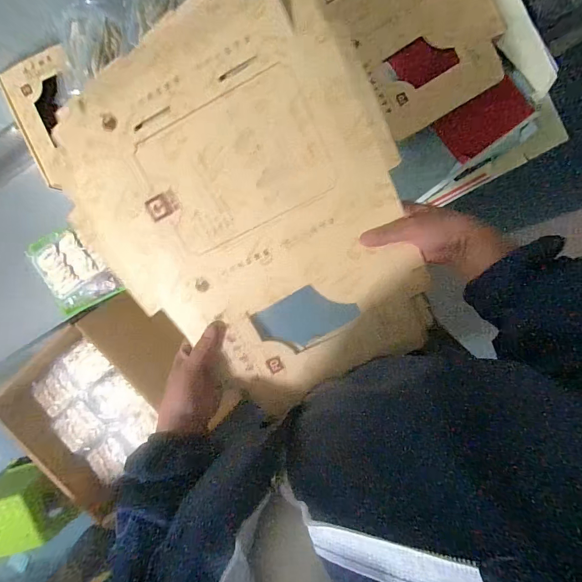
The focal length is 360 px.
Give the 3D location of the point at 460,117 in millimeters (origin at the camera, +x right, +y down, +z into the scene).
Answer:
(351, -358, 718)

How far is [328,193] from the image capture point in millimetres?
421

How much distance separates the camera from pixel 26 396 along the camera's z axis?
124.6cm

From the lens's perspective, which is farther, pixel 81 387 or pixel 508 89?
pixel 81 387

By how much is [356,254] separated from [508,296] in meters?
0.179

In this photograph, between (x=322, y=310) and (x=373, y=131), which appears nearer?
(x=373, y=131)

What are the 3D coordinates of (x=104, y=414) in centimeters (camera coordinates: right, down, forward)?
(-61.8, 40.9, 121.0)

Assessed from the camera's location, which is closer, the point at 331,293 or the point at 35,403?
the point at 331,293

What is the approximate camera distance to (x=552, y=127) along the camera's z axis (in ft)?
2.256

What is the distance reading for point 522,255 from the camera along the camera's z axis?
37.6 centimetres

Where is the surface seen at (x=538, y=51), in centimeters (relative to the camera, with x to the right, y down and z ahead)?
(48.2, -46.5, 67.0)

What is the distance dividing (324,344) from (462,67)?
642 mm

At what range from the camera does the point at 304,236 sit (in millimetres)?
437

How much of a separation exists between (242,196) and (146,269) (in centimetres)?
15.6

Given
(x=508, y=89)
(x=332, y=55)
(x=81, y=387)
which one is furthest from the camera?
(x=81, y=387)

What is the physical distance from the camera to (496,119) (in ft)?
2.313

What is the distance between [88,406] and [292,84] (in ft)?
4.018

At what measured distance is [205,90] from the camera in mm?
403

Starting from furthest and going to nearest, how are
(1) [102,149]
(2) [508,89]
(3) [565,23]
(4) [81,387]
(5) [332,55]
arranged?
(4) [81,387], (3) [565,23], (2) [508,89], (1) [102,149], (5) [332,55]

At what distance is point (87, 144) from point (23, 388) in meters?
1.145

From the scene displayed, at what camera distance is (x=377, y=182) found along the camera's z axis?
1.356 ft

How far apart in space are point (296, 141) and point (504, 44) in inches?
23.23

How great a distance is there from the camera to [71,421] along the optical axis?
1.234 meters
